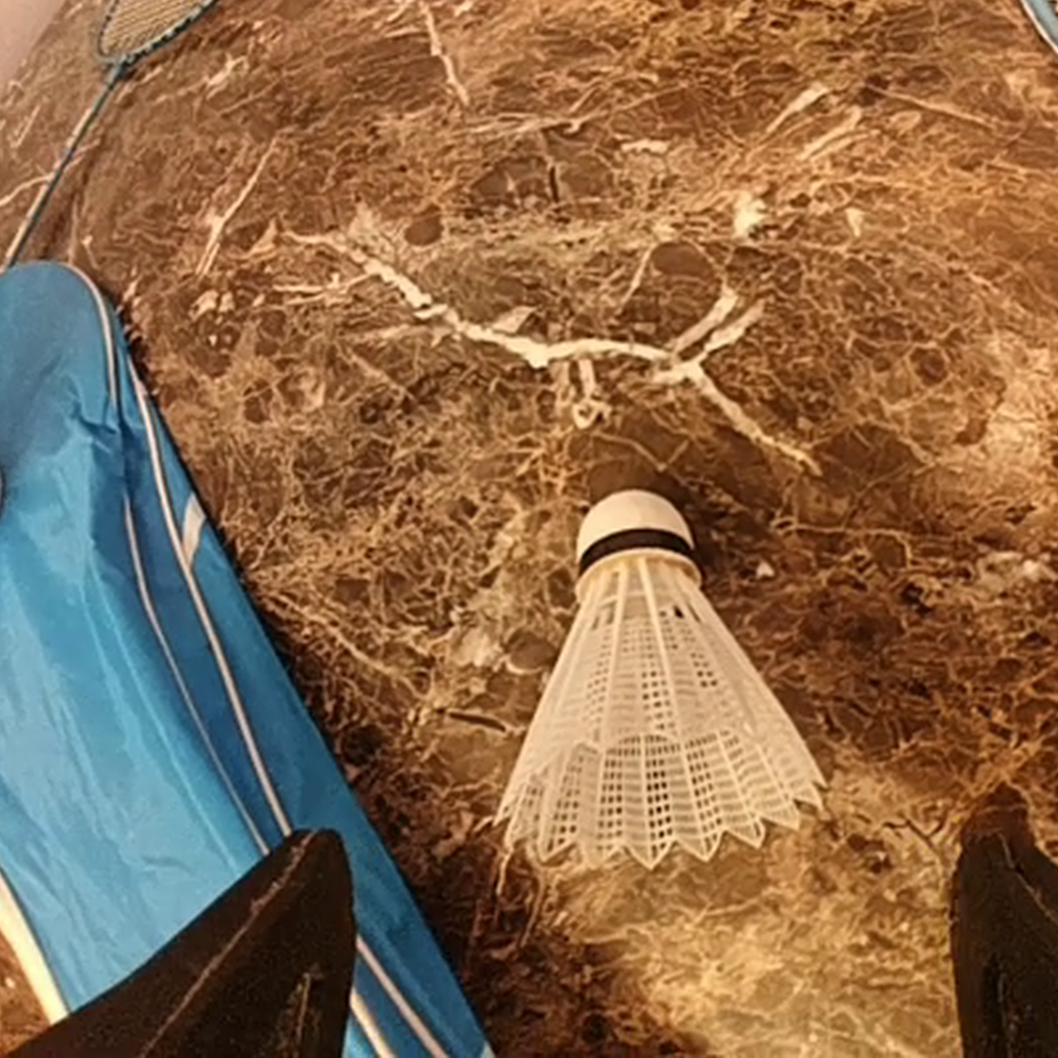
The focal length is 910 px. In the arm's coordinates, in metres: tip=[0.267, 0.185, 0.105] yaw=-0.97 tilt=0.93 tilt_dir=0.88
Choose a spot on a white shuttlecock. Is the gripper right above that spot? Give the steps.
White shuttlecock: at (659, 747)
Where the gripper would land: (819, 850)
Gap right in the picture ~ -0.034 m
Gap up in the picture ~ 0.025 m
Picture right, in the arm's axes = (cos(yaw), sin(yaw)) = (cos(-0.97), sin(-0.97)) = (0.565, -0.825)
Picture up, in the arm's axes = (-sin(yaw), cos(yaw)) = (0.825, 0.565)
Move = gap right * picture right + gap up * picture up = -0.034 * (0.565, -0.825) + 0.025 * (0.825, 0.565) = (0.001, 0.042) m
New position = tip + move = (0.267, 0.185) + (0.001, 0.042) = (0.268, 0.227) m
Distance to move = sqrt(0.001**2 + 0.042**2) = 0.042 m
Lined up (within 0.02 m)? 0.042 >= 0.02, so no
